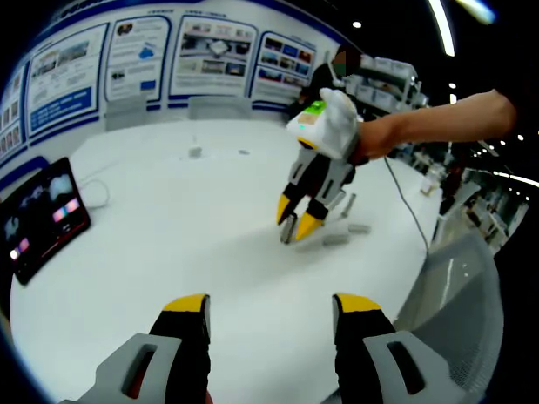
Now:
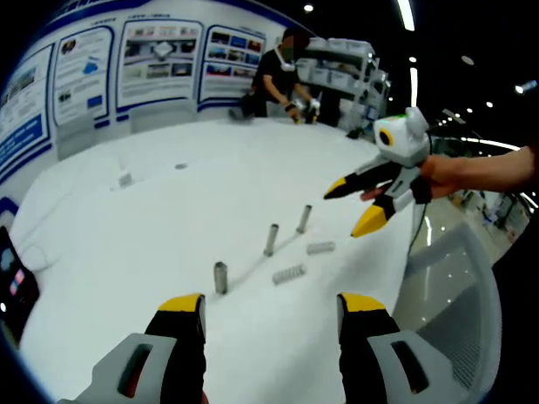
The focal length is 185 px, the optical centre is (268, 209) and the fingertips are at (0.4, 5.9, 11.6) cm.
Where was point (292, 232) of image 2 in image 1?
[338, 214]
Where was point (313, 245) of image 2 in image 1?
[354, 225]
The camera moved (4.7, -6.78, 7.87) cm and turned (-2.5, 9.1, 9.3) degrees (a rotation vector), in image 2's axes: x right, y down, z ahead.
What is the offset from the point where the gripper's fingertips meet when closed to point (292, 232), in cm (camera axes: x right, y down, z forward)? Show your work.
In image 1: (338, 214)
Lens distortion: small
Without the rotation = (338, 214) rotated by (2.5, -9.1, -9.3) degrees = (305, 197)
Shift in y = 197 − 232 = -35 px
Pixels from centre = 197 − 209 = -12 px
Depth = (focal length × move down − pixels from centre × move ahead) ÷ shift = (185 × (-6.78) − (-12) × 7.87) ÷ (-35) = (-1254.3 − (-94.44)) ÷ (-35) = -1159.86 ÷ (-35) = 33.1 cm
Right of the camera = (x − centre x) × depth ÷ focal length = (292 − 268) × 33.1 ÷ 185 = 4.3 cm
Down from the camera = (y − centre y) × depth ÷ focal length = (232 − 209) × 33.1 ÷ 185 = 4.1 cm
Offset = (right, down, depth) − fingertips = (4.3, 4.1, 33.1) − (0.4, 5.9, 11.6) = (3.9, -1.8, 21.5) cm
Would the fingertips close on that exact spot? no
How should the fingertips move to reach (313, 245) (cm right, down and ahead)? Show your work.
In image 1: (354, 225)
Lens distortion: small
Without the rotation = (354, 225) rotated by (2.5, -9.1, -9.3) degrees = (321, 205)
Shift in y = 205 − 245 = -40 px
Pixels from centre = 205 − 209 = -4 px
Depth = (focal length × move down − pixels from centre × move ahead) ÷ shift = (185 × (-6.78) − (-4) × 7.87) ÷ (-40) = (-1254.3 − (-31.48)) ÷ (-40) = -1222.82 ÷ (-40) = 30.6 cm
Right of the camera ≈ 7.6 cm
Down from the camera ≈ 6.2 cm
Offset = (right, down, depth) − fingertips = (7.6, 6.2, 30.6) − (0.4, 5.9, 11.6) = (7.2, 0.3, 19.0) cm
Would the fingertips close on that exact spot? no
